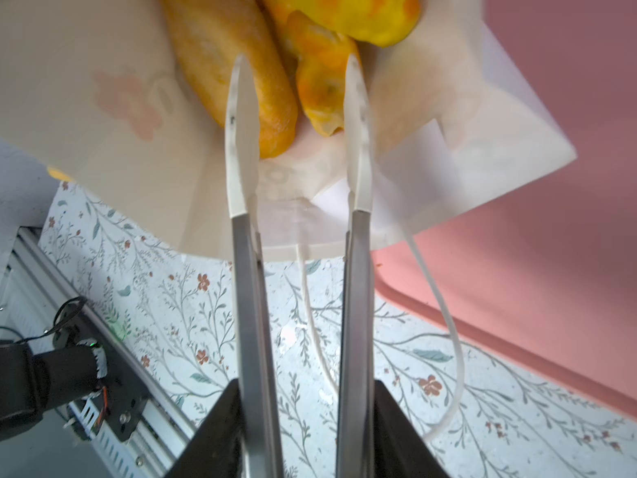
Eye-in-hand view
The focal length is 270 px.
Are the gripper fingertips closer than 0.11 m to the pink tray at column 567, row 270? No.
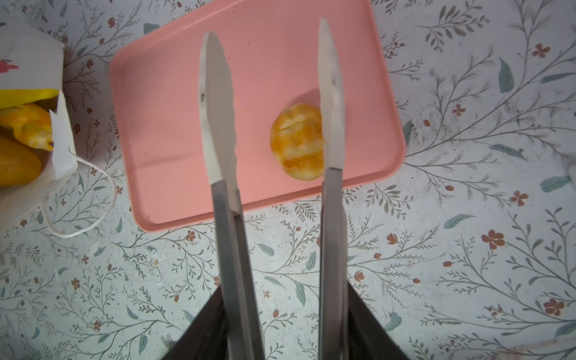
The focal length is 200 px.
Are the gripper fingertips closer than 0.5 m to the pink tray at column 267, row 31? Yes.
